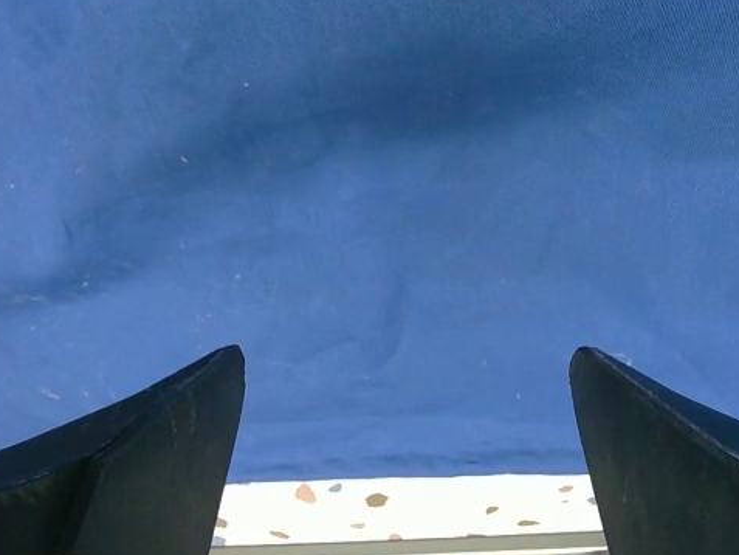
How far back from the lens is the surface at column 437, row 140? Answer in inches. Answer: 7.1
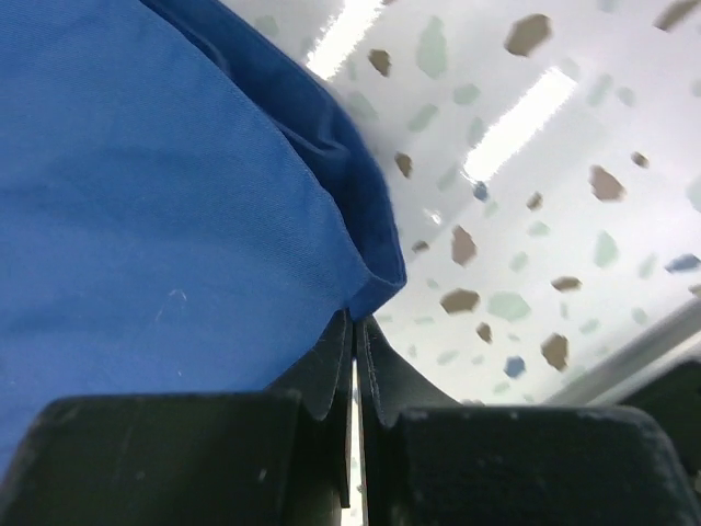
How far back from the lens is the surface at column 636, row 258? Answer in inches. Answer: 8.8
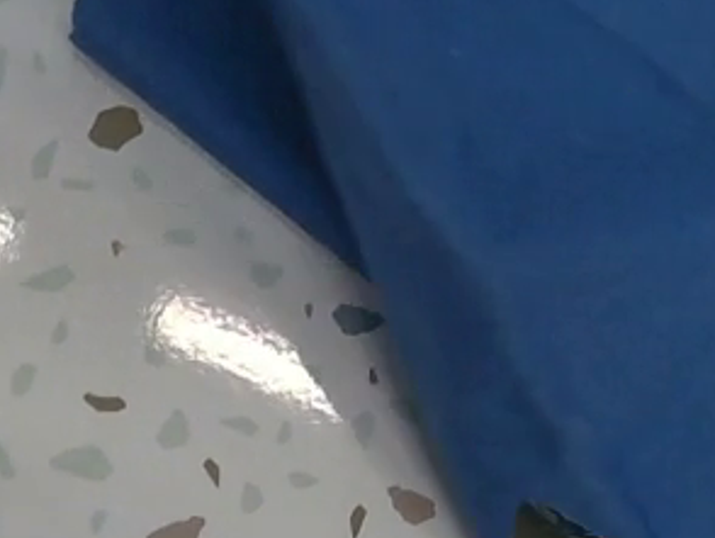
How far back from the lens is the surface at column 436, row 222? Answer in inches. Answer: 13.2
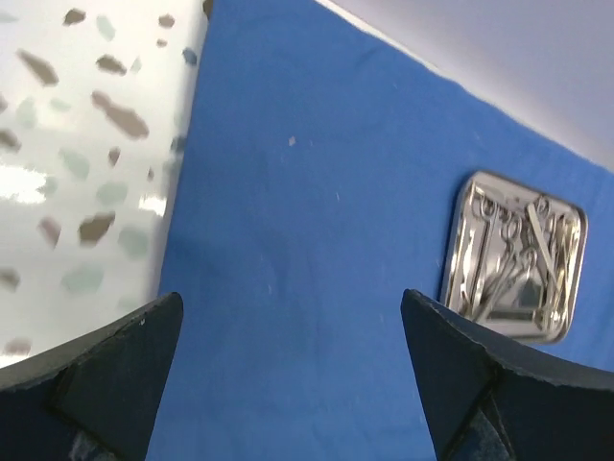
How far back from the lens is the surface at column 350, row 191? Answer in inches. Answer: 10.7
